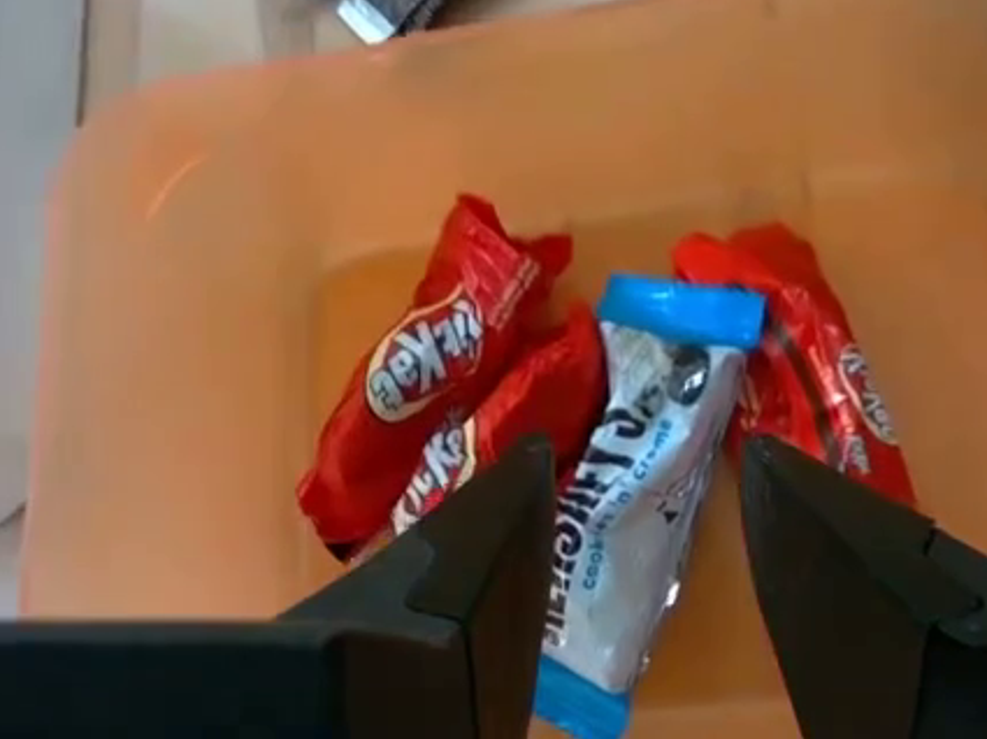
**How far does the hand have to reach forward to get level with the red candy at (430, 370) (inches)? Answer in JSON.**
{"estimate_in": 1.6}

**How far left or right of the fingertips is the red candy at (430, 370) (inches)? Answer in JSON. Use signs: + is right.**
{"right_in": -1.6}

